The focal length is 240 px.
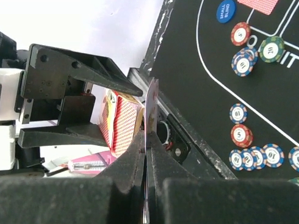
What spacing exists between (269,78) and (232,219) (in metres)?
0.44

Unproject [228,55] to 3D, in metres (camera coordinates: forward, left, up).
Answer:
(0.497, -0.164, 0.119)

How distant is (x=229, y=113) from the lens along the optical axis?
1.602 ft

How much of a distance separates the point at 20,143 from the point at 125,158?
0.22 m

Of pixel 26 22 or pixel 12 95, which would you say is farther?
pixel 26 22

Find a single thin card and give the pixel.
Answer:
(149, 115)

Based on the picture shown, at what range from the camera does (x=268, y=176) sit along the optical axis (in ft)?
1.37

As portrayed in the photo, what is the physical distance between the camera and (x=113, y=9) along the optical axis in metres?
0.71

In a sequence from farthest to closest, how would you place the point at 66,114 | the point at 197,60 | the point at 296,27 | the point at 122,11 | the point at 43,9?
the point at 122,11
the point at 43,9
the point at 197,60
the point at 296,27
the point at 66,114

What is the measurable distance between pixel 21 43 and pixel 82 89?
489 millimetres

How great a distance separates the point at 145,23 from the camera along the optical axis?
0.77m

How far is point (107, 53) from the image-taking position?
0.80 m

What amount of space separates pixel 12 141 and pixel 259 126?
45.9cm

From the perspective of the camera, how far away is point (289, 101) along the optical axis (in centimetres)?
38.8

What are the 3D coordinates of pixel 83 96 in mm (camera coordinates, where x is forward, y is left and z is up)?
(305, 85, 20)

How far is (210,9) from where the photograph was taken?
1.775ft

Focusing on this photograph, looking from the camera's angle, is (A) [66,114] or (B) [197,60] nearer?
(A) [66,114]

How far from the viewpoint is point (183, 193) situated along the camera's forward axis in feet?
0.11
